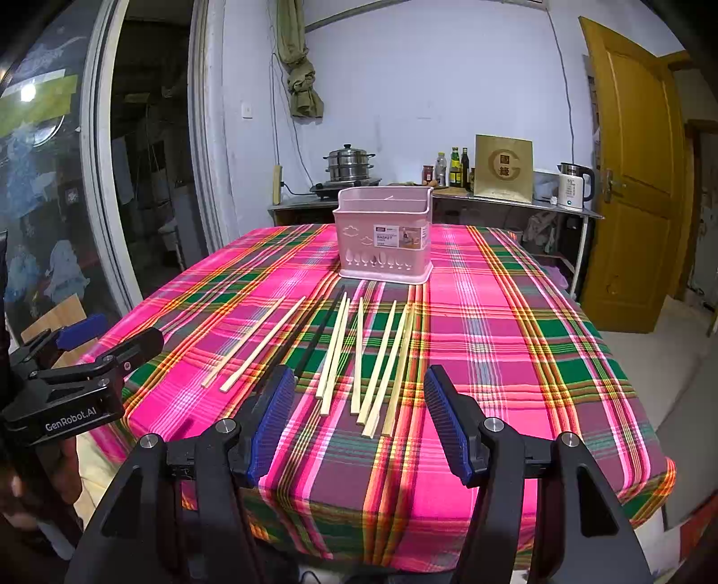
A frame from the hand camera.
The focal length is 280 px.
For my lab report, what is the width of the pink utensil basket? 14.4 centimeters
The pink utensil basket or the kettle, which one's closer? the pink utensil basket
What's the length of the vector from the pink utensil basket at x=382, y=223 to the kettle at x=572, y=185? 121.8 centimeters
